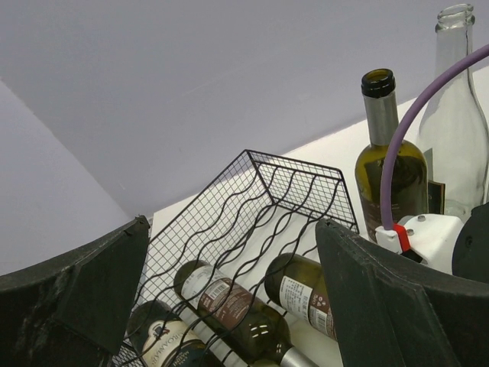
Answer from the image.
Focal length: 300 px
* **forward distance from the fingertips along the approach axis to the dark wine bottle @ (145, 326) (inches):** 1.6
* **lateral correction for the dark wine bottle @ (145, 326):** left
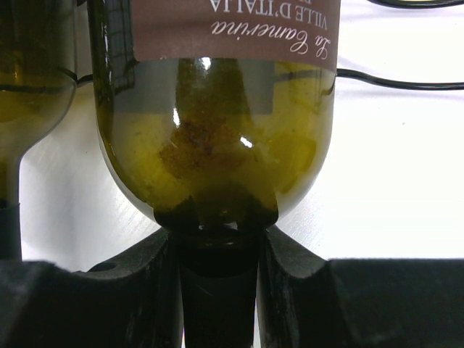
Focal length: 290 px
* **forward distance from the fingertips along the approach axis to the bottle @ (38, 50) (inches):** 0.6
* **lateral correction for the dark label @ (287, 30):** right
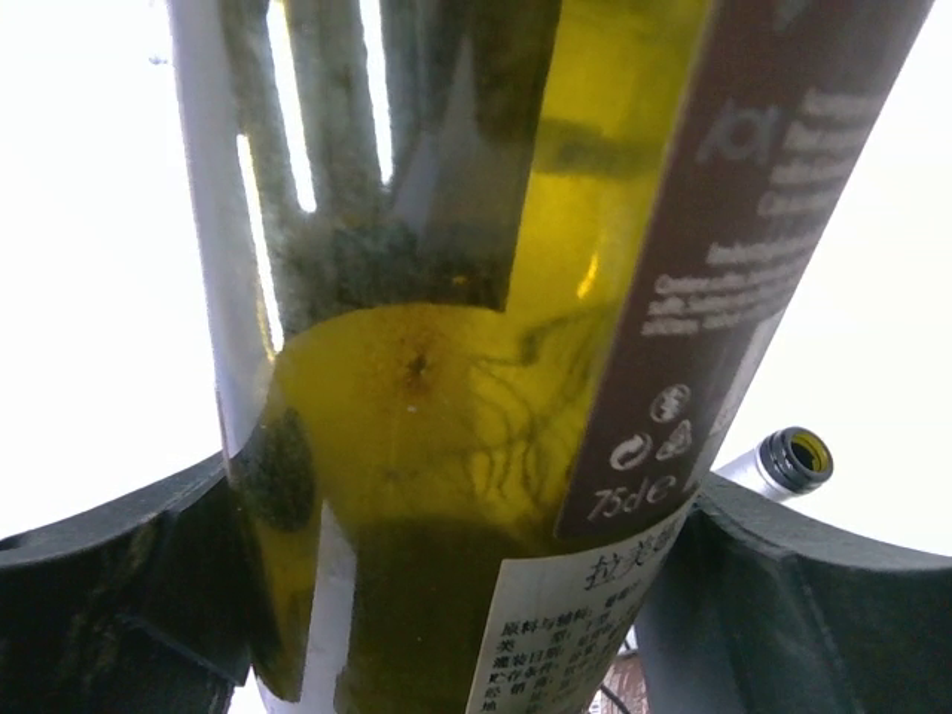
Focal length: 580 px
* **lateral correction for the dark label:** right
